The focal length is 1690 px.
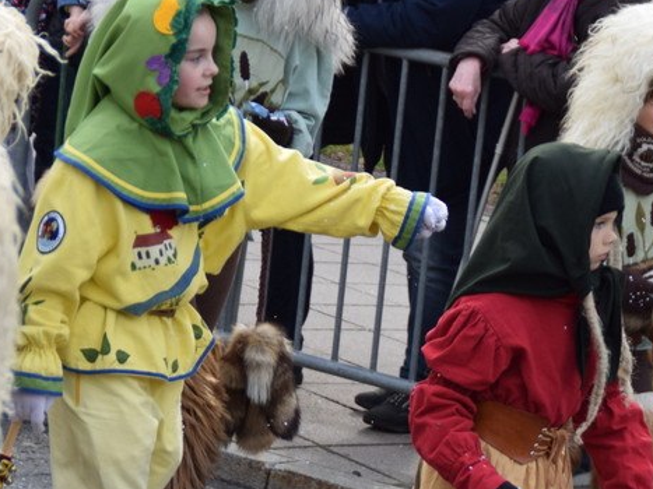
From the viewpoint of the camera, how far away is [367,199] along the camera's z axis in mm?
4245

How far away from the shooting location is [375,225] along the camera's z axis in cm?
425

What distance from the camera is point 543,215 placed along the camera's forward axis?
12.4 ft

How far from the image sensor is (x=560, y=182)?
150 inches

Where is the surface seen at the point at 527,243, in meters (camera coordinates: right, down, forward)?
(0.44, 0.00, 3.78)

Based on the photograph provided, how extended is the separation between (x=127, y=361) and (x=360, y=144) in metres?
2.72

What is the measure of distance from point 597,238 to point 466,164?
249 cm

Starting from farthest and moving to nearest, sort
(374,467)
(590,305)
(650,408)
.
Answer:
1. (374,467)
2. (650,408)
3. (590,305)

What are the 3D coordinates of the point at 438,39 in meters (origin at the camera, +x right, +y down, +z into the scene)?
(0.41, -0.75, 6.21)

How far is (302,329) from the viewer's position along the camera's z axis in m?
6.84

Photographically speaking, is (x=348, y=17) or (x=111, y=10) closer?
(x=111, y=10)

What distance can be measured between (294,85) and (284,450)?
1.39 m

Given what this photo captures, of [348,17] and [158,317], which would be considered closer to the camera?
[158,317]

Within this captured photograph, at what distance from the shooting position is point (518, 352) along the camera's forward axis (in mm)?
3822

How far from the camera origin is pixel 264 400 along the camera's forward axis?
14.4ft

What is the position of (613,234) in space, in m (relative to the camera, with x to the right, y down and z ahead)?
(0.65, -0.02, 3.87)

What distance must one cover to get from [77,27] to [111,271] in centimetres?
221

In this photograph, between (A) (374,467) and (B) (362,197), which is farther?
(A) (374,467)

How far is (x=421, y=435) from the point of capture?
147 inches

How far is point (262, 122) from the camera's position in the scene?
5297 mm

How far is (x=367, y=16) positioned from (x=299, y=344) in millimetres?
1299

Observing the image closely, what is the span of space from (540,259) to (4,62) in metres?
1.32

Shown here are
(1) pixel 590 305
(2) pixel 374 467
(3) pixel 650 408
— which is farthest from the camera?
(2) pixel 374 467
